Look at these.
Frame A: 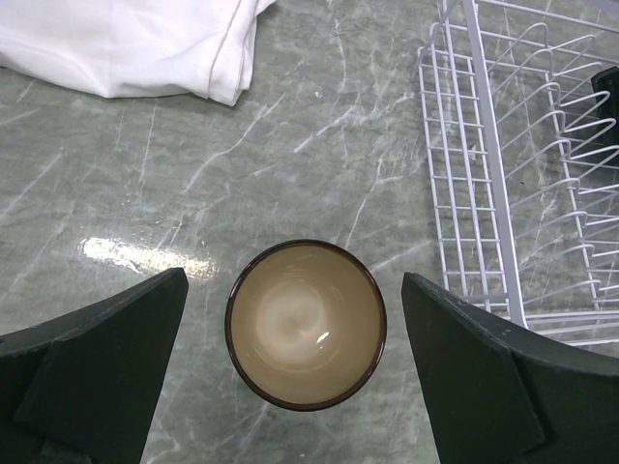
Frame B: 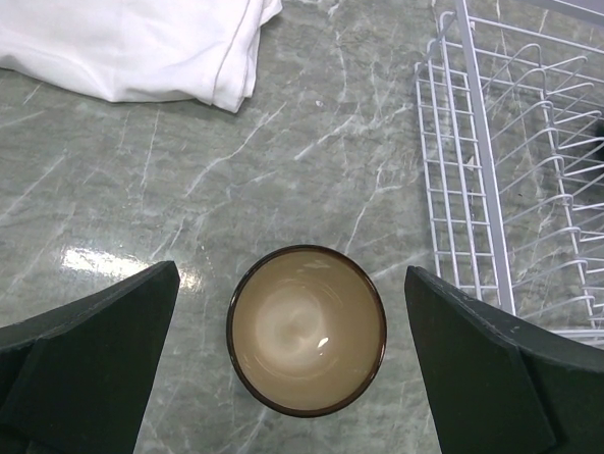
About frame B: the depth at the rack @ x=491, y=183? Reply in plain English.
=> The camera is 0.281m from the rack @ x=491, y=183.
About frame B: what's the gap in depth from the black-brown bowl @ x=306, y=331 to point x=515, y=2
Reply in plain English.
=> Around 0.202m, I think.
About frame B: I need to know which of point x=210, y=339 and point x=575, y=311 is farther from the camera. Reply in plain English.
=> My answer is point x=575, y=311.
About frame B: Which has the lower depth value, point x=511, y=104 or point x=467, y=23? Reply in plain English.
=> The closer one is point x=467, y=23.
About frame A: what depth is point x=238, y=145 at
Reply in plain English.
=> I'd say 0.328m.
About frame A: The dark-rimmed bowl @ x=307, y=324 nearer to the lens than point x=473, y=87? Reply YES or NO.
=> YES
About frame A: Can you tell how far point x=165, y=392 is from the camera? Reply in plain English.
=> Depth: 0.272m.
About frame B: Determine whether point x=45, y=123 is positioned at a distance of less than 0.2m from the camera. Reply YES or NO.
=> NO
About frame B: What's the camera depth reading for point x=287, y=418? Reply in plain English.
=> 0.304m or so.
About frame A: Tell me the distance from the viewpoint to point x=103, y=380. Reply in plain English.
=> 0.091m.
